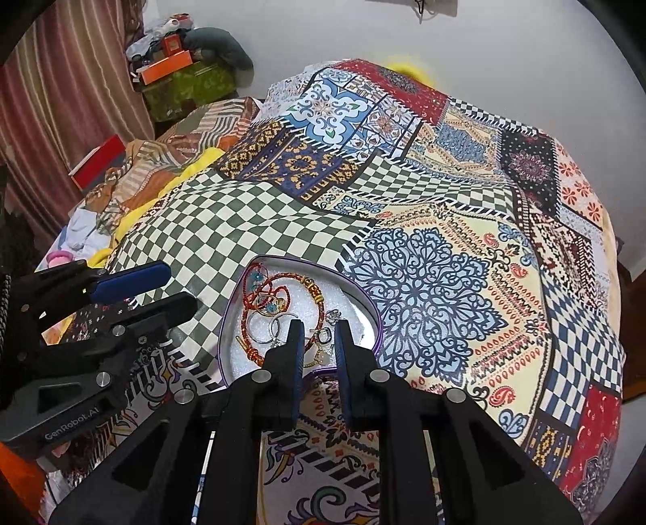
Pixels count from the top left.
Operator: Pixel 292,374 and pixel 262,217: which one is nearer to the camera?
1. pixel 262,217
2. pixel 292,374
Robot: 2.
Operator: I'd like the distance from the camera to pixel 128,423.
1. 4.9 inches
2. 7.3 inches
Robot: 1.
Operator: From where this photo was taken, how far away is pixel 146,255?
1. 28.3 inches
2. 15.7 inches
3. 4.8 inches
4. 8.6 inches
Robot: 4.
Operator: Quick one: depth of pixel 499,162?
1. 43.2 inches
2. 74.9 inches
3. 14.4 inches
4. 24.9 inches
Robot: 3.
Operator: Give the 3D distance separating pixel 447,75 and pixel 301,481.
1. 34.1 inches
2. 52.9 inches
Robot: 2.
Operator: As seen in the photo, which lies farther from the camera: pixel 301,481 or pixel 447,75?
1. pixel 447,75
2. pixel 301,481
Robot: 1.
